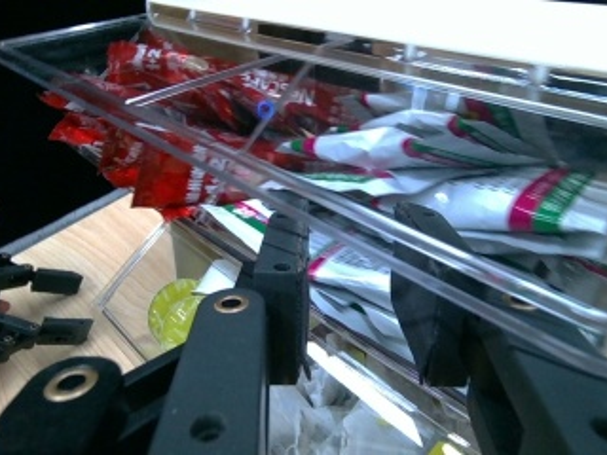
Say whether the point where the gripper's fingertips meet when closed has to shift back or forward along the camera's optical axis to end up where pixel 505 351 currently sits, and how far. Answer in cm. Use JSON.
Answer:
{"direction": "back", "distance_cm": 4.7}

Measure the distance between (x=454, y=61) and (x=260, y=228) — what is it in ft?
0.275

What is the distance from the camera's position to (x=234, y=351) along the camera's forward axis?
6.1cm

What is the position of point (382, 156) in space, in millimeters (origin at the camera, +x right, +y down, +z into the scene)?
(27, -24, 138)

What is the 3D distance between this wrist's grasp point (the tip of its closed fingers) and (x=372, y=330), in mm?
25

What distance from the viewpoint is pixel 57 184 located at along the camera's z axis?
908 millimetres

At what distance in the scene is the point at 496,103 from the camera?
0.126 meters

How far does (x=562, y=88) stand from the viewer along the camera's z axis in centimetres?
11.3

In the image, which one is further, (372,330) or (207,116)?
(207,116)

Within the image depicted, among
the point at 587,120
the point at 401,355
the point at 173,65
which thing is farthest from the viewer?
the point at 173,65

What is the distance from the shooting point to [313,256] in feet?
0.377

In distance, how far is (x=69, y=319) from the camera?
1.164 feet

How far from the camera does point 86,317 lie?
0.398 meters

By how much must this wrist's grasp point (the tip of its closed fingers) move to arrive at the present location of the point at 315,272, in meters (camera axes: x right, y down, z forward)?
(-0.009, 0.005, 0.011)

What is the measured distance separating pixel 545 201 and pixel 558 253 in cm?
1.5

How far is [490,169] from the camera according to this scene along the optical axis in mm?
132

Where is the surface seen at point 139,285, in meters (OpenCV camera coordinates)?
(-0.163, 0.058, 0.416)

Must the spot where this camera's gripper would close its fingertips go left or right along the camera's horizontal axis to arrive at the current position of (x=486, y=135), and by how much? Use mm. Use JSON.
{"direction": "right", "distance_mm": 48}

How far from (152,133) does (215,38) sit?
81mm

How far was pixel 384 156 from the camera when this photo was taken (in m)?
0.138

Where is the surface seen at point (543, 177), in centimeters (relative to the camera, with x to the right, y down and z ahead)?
(7.4, -1.6, 12.4)

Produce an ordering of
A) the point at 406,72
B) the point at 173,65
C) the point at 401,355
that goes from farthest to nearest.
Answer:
the point at 173,65 → the point at 406,72 → the point at 401,355

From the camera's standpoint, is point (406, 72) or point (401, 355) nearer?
point (401, 355)

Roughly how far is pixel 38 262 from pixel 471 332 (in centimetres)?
50.9

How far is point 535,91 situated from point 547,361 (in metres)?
0.089

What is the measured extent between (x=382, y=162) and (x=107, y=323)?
345 mm

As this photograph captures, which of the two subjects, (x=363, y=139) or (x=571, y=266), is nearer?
(x=571, y=266)
